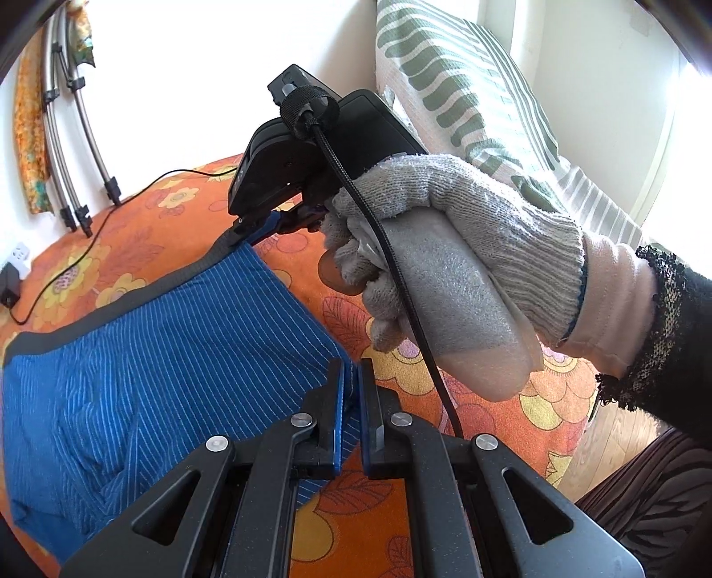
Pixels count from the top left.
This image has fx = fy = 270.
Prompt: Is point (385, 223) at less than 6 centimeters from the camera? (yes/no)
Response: no

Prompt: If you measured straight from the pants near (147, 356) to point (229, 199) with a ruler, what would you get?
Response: 13.1 centimeters

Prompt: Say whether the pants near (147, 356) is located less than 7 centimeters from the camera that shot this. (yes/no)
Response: no

